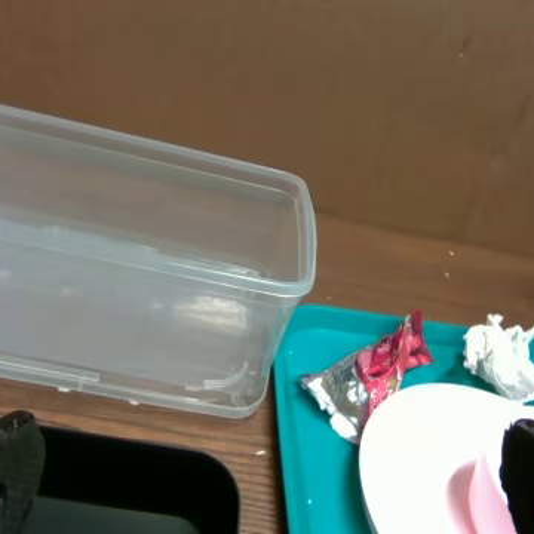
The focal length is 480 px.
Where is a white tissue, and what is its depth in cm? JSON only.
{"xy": [499, 362], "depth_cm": 36.6}
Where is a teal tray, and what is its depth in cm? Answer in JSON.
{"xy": [330, 331], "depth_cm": 40.8}
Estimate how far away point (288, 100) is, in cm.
55.6
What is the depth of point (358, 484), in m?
0.285
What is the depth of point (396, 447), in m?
0.291
